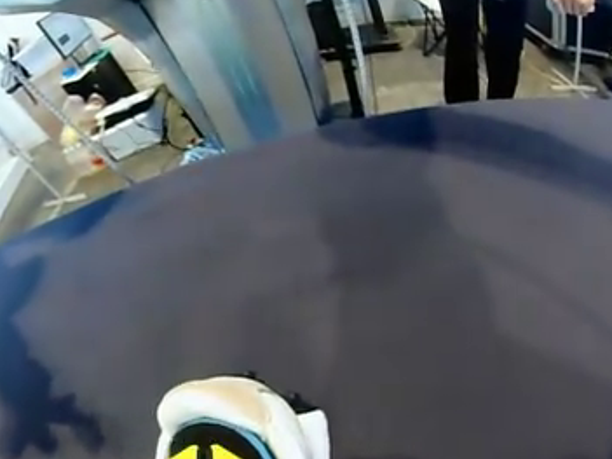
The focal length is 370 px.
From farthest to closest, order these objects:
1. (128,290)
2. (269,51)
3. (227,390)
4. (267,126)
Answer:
(267,126) > (269,51) > (128,290) > (227,390)

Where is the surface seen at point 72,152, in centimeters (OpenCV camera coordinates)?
(-145.1, -57.2, 201.7)

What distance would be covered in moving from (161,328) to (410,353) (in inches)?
8.67

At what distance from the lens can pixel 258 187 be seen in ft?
1.336

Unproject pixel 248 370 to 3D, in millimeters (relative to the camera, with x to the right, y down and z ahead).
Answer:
(-43, 109, 269)

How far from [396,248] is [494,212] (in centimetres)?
11.1

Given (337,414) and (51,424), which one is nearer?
(337,414)

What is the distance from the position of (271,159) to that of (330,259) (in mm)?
167

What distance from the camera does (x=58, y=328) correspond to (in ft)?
1.108

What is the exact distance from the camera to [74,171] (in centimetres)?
222.8

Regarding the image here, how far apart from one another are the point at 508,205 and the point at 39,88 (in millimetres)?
3060

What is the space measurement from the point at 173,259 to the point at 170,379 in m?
0.134

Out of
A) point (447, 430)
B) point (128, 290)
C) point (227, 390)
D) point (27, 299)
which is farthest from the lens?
point (27, 299)

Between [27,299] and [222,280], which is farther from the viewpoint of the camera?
[27,299]

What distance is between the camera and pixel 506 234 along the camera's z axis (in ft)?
1.004

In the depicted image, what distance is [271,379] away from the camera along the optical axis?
0.858 feet

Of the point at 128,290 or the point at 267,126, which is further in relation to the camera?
the point at 267,126

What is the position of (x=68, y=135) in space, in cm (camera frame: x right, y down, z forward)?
(-146.4, -69.3, 199.2)

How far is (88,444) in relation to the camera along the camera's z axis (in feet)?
0.794

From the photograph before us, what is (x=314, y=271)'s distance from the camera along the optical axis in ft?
1.047

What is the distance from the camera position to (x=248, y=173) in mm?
428

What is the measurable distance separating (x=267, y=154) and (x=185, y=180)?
0.109 m

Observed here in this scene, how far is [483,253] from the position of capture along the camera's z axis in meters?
0.298
